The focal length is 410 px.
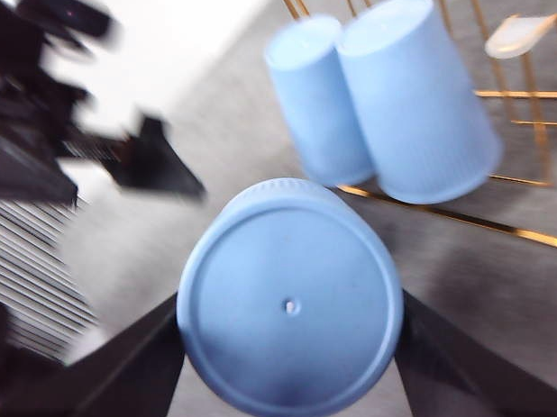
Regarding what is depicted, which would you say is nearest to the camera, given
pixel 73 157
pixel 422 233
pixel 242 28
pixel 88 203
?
pixel 73 157

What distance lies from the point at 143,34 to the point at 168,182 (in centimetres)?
60.6

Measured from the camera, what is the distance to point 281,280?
0.317 ft

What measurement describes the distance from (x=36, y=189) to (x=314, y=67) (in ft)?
0.592

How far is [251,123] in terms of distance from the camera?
0.591 meters

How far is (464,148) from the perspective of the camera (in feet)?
0.795

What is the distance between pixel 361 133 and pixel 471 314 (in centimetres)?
13.9

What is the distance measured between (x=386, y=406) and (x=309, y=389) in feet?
0.579

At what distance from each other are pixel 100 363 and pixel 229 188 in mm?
440

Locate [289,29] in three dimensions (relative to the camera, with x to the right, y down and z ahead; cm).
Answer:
(0.8, -13.0, 29.3)

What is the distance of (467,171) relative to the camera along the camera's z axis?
0.250 m

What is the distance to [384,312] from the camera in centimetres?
9.6

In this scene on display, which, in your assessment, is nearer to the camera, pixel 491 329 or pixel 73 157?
pixel 491 329

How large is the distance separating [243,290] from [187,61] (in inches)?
32.69

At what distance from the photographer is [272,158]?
50.1 centimetres

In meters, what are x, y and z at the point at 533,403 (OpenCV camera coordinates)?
(0.042, 0.032, 0.067)

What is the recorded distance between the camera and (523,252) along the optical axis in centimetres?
25.3

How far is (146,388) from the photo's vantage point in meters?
0.093

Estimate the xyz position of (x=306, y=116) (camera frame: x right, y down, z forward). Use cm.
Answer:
(2.0, -6.6, 29.0)

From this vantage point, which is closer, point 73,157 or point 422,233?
point 73,157

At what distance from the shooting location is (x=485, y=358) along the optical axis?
8.1 cm

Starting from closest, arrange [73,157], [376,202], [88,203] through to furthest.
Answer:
[73,157] → [376,202] → [88,203]

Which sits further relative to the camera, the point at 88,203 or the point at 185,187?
the point at 88,203
